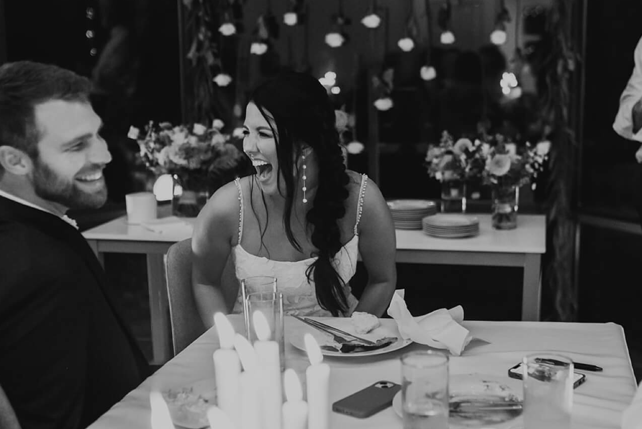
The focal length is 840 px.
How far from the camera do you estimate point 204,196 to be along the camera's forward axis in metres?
3.95

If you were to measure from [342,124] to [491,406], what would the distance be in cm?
271

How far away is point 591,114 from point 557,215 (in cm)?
58

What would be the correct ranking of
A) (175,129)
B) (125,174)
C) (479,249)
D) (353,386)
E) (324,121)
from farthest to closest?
(125,174), (175,129), (479,249), (324,121), (353,386)

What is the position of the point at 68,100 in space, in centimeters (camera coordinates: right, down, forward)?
(-57, -26, 190)

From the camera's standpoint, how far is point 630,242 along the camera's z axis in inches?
174

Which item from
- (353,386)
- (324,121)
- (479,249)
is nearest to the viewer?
(353,386)

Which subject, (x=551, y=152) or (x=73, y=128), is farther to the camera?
(x=551, y=152)

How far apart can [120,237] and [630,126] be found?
2.24 m

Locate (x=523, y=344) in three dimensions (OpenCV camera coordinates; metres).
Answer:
(0.47, 0.30, 1.93)

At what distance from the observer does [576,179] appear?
447 cm

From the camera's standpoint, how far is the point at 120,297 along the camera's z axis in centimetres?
528

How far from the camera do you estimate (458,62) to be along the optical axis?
4.64 meters

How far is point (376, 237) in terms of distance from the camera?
276 centimetres

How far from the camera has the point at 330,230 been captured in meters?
2.71

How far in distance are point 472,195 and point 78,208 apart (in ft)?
9.94

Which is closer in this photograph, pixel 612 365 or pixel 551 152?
pixel 612 365

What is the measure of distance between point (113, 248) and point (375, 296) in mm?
1420

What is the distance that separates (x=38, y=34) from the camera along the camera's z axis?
16.6ft

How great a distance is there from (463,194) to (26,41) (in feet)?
9.41

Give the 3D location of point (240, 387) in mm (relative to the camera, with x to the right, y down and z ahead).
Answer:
(-106, 226, 1106)

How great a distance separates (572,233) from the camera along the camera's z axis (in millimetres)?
4440

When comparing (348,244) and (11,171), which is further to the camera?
(348,244)
